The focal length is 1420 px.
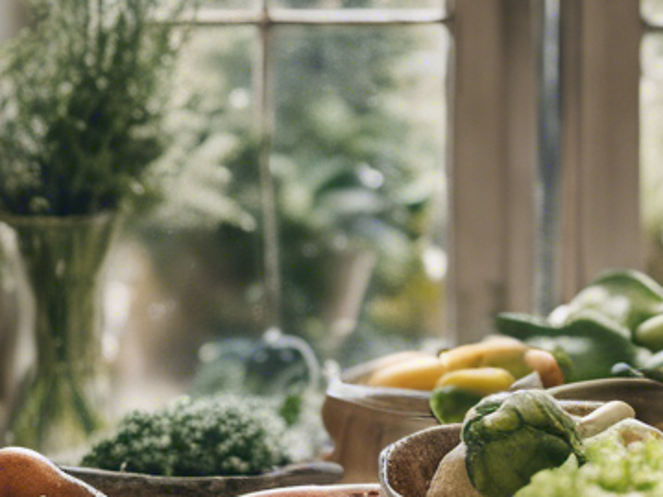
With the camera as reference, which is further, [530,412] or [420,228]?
[420,228]

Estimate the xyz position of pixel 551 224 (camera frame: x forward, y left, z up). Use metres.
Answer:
(2.08, -0.32, 0.04)

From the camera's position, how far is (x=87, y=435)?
181 centimetres

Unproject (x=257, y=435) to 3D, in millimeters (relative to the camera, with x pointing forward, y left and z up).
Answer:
(1469, 73, -190)

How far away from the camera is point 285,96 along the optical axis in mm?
2111

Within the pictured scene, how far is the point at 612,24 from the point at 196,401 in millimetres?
887

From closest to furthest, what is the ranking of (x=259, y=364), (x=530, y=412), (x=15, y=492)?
(x=530, y=412) < (x=15, y=492) < (x=259, y=364)

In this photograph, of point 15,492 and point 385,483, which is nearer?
point 385,483

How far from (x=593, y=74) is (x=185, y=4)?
58 centimetres

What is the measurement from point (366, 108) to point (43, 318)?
0.56 m

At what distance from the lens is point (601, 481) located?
0.67m

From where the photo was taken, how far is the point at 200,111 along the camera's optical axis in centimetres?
197

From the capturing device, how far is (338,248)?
6.93 feet

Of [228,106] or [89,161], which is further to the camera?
[228,106]

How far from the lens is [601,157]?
2.04m

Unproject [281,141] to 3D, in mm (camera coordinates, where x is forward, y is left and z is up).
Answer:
(2116, 69, 156)

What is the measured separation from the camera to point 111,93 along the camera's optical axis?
1822 millimetres

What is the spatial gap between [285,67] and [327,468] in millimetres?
904

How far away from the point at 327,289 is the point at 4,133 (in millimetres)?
524

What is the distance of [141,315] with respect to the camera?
2159 mm

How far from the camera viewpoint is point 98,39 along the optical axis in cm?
183

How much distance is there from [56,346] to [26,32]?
40cm

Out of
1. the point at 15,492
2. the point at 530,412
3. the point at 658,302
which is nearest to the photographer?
the point at 530,412
